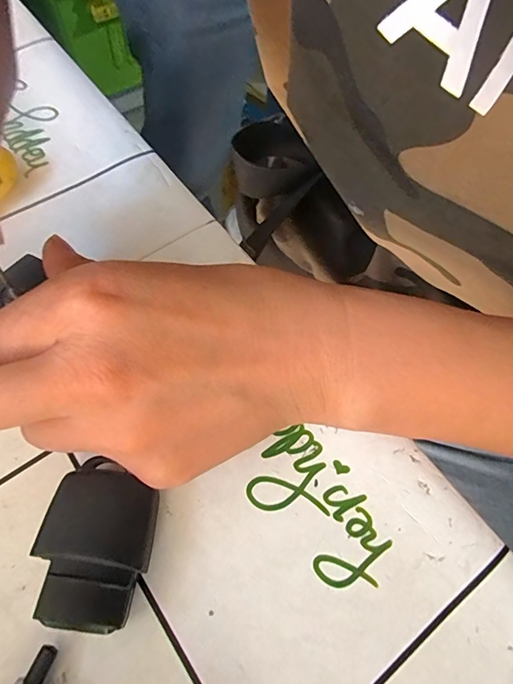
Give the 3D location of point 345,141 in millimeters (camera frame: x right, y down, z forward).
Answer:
(34, -77, 166)

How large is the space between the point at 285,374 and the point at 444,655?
0.324 feet

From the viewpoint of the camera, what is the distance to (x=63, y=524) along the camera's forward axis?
0.132 meters

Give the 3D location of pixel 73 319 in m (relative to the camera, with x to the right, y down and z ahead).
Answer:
(-0.047, -0.006, 0.111)

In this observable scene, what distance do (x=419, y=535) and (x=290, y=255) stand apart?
18.2 centimetres

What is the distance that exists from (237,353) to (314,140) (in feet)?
0.357

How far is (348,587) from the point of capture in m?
0.141

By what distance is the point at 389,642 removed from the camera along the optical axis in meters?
0.134

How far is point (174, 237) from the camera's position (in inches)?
7.96

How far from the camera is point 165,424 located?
0.118 metres

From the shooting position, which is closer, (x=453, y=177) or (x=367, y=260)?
(x=453, y=177)

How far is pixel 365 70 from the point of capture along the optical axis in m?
0.140

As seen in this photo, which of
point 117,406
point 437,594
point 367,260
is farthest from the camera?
point 367,260

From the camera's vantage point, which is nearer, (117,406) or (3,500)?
(117,406)

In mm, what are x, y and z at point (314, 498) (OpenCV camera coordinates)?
(21, 55, 153)

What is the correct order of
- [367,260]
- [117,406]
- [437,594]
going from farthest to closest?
1. [367,260]
2. [437,594]
3. [117,406]

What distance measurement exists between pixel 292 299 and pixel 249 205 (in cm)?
20.1

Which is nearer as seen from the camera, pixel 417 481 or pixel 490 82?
pixel 490 82

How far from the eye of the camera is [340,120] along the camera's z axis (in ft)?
0.532

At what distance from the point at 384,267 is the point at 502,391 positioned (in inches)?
5.08

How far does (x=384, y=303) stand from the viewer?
14.3cm

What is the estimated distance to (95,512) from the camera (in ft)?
0.443

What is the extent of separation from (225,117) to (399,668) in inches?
24.47
